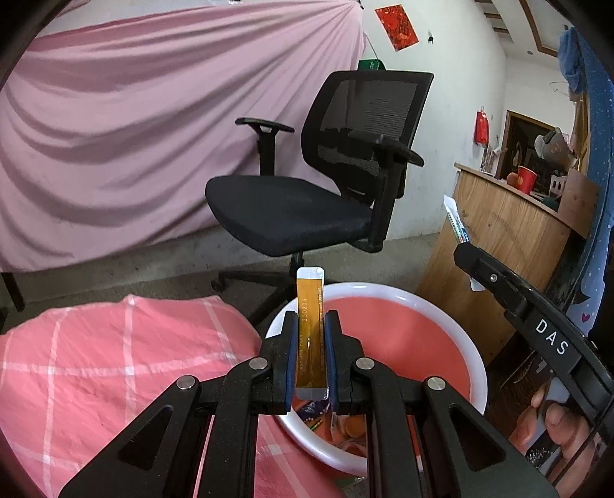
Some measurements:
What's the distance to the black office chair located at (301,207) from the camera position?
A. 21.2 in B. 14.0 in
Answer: A.
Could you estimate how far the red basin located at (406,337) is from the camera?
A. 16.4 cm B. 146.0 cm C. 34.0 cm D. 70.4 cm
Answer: C.
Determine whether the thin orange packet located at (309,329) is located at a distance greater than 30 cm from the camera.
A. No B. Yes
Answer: A.
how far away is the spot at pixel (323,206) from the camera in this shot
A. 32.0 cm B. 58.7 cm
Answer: B.
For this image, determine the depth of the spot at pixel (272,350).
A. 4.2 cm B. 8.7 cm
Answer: B.
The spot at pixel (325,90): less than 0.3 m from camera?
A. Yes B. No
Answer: B.
